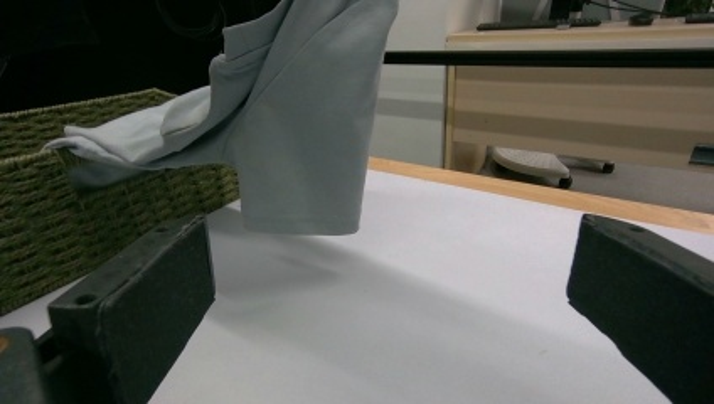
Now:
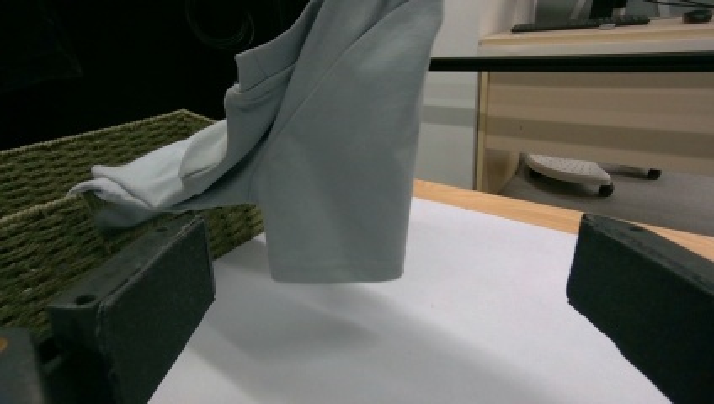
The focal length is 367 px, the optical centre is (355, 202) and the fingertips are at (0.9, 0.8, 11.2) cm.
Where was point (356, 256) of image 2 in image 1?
[319, 211]
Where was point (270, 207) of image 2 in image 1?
[244, 165]
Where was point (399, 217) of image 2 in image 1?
[357, 178]
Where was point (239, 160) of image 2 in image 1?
[218, 123]
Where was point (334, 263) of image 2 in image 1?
[300, 216]
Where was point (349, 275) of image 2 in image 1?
[313, 227]
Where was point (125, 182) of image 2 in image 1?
[101, 140]
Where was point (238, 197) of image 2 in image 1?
[214, 157]
